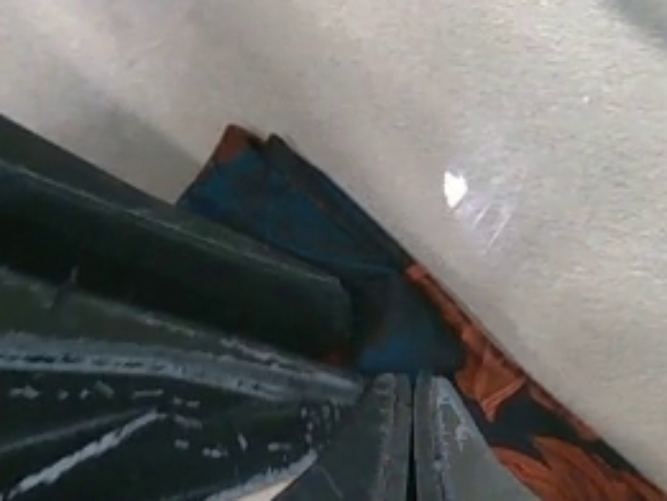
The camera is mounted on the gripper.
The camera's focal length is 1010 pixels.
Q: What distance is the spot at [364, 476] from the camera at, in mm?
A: approx. 102 mm
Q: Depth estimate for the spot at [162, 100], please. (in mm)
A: approx. 206 mm
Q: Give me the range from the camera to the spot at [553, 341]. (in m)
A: approx. 0.180 m
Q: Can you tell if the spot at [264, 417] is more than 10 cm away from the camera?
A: yep
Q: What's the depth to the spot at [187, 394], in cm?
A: approx. 14.0 cm
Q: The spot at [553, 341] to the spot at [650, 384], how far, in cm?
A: approx. 1.9 cm
